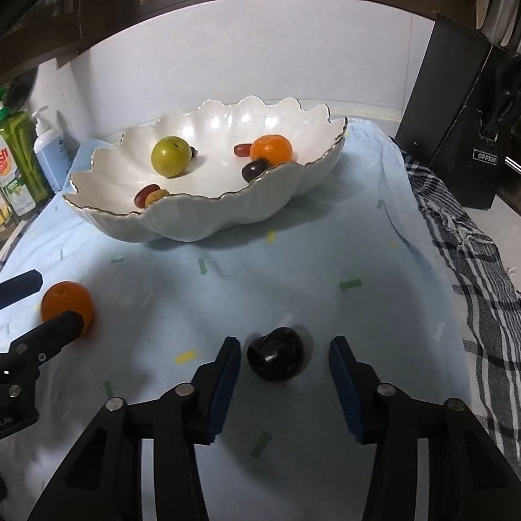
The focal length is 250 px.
What does the plum measure across? Answer: About 2.8 cm
Estimate depth: the plum. Answer: About 11.1 cm
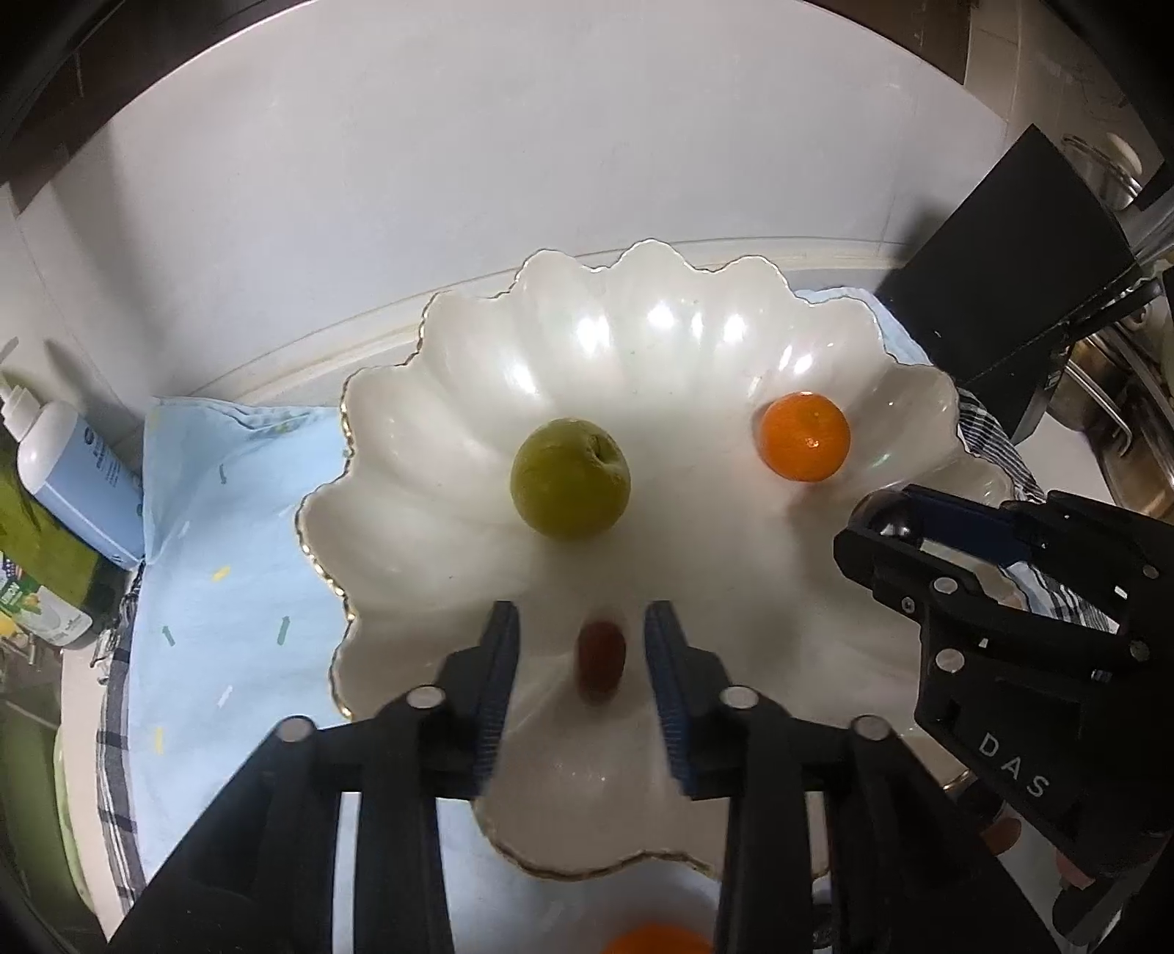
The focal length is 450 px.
What does the small red fruit measure across? Answer: About 1.8 cm
Estimate depth: the scalloped bowl. Answer: About 18.5 cm
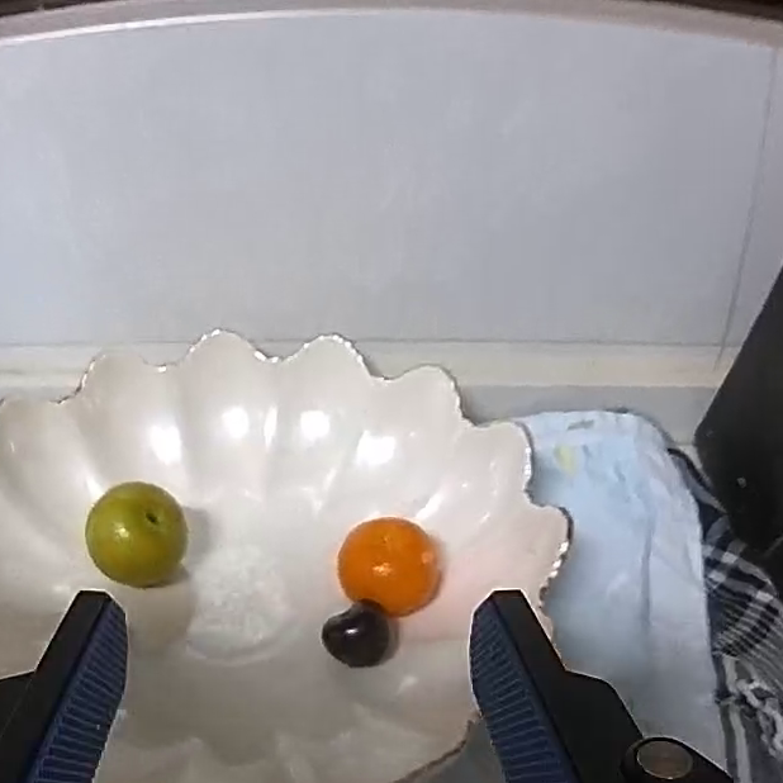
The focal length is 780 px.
What does the green fruit measure across? Answer: About 4.8 cm
Estimate depth: the dark plum. Answer: About 30.8 cm
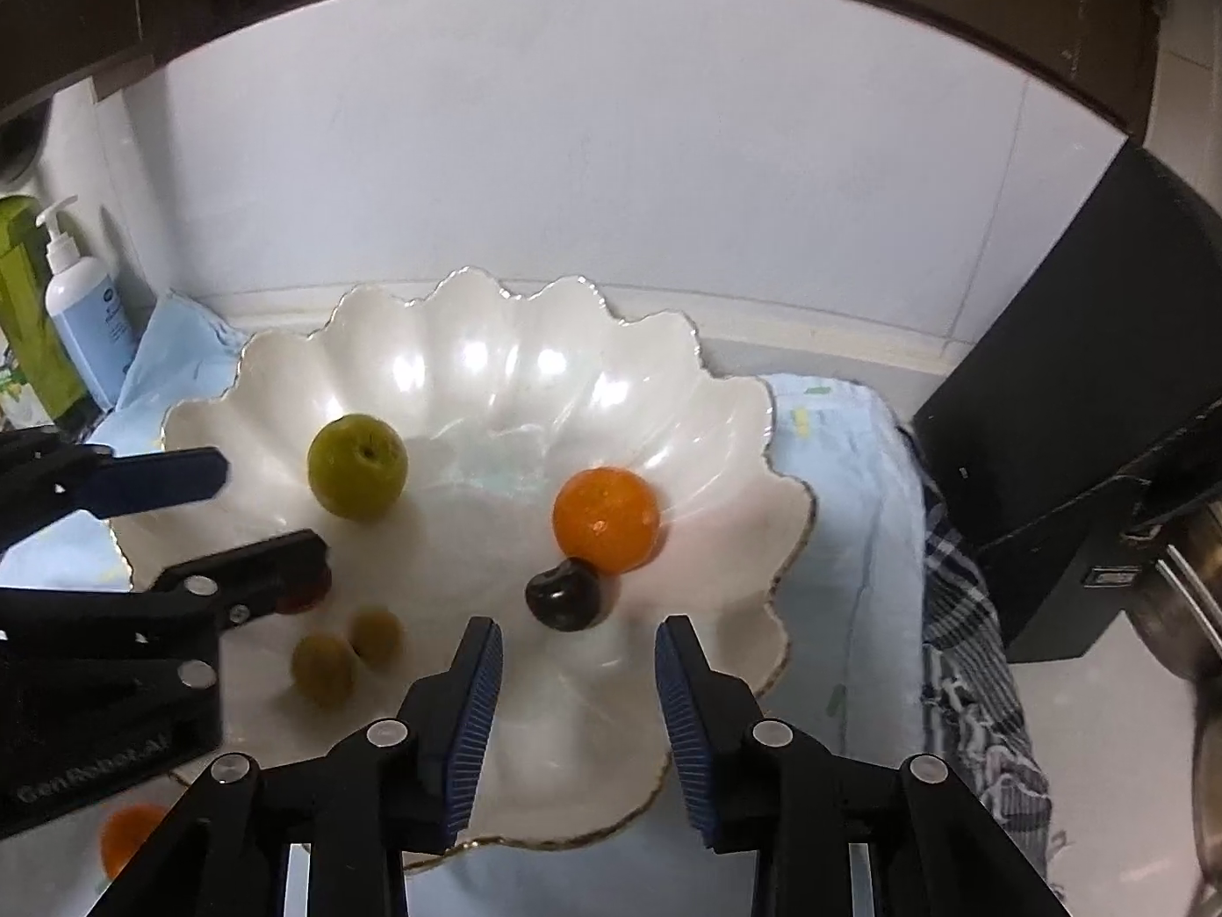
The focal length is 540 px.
What does the dark fruit at (564,595) measure across? Answer: About 3.0 cm
Estimate depth: the dark fruit at (564,595). Answer: About 19.9 cm
